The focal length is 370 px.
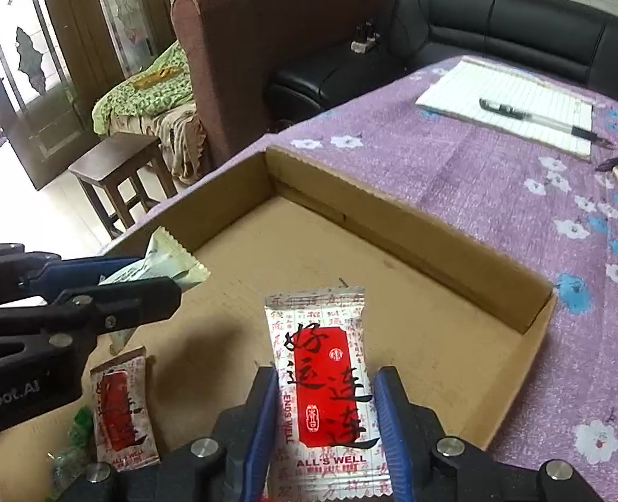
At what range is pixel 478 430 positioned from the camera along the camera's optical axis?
119 mm

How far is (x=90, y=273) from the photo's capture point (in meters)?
0.144

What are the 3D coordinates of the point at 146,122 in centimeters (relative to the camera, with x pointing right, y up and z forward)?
(-81.2, 65.1, 162.0)

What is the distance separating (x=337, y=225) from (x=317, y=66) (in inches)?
44.43

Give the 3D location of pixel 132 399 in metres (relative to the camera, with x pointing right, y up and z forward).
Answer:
(-0.086, -0.069, 0.150)

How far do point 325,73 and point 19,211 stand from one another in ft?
8.105

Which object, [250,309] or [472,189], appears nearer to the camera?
[250,309]

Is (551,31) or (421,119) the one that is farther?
(551,31)

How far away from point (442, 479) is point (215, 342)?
0.142 m

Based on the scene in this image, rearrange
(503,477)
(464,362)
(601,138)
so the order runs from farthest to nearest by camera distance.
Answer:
1. (601,138)
2. (464,362)
3. (503,477)

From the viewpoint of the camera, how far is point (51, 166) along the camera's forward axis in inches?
91.93

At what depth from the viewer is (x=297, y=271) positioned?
0.211m

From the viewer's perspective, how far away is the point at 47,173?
232.3 cm

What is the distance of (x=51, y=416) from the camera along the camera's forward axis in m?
0.161

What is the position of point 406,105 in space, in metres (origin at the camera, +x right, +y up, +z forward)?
(0.099, 0.154, 0.352)

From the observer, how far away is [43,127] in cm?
217.1

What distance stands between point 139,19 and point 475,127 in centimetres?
315.8

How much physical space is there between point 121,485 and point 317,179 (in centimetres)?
19.4

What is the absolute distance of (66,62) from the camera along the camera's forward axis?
2.071 metres

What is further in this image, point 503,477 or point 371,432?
point 371,432

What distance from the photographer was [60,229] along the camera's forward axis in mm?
1786

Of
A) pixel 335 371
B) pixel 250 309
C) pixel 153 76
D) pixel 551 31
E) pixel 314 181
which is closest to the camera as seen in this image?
pixel 335 371

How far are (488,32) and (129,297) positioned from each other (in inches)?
54.08
